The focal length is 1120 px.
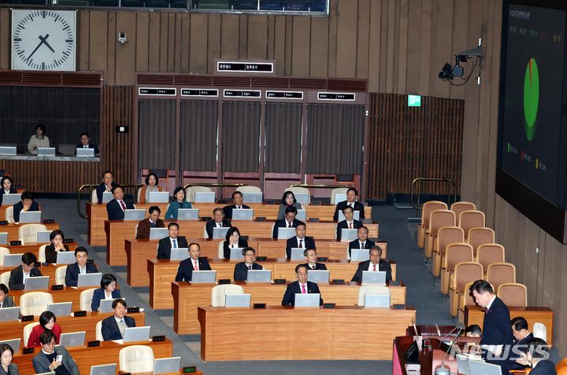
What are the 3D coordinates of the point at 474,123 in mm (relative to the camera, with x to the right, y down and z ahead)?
(3292, -1113, 19375)

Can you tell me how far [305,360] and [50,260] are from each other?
152 inches

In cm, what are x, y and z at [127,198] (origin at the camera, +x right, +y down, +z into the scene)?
(-257, 18, 1847)

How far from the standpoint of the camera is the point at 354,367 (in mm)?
14195

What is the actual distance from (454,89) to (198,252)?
25.5 feet

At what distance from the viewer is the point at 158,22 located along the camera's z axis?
21625mm

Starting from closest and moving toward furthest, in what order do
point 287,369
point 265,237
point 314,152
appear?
1. point 287,369
2. point 265,237
3. point 314,152

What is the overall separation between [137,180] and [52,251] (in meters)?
6.57

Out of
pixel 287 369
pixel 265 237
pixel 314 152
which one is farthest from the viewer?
pixel 314 152

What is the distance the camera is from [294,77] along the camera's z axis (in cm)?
2175

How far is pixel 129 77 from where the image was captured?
21812mm

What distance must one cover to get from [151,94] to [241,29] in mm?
2156

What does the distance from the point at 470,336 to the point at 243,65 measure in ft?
38.7

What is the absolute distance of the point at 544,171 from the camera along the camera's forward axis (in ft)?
47.9

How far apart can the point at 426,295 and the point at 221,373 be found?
412 centimetres

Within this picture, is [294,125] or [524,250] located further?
[294,125]

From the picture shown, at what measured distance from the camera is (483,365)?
9.30m

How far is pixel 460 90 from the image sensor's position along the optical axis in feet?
68.5

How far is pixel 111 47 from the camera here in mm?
21719

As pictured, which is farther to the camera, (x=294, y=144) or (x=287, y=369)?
(x=294, y=144)

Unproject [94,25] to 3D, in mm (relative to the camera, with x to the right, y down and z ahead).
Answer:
(-3629, -3122, 21625)

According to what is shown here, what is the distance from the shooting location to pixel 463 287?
50.9 ft

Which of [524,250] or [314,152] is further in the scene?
[314,152]
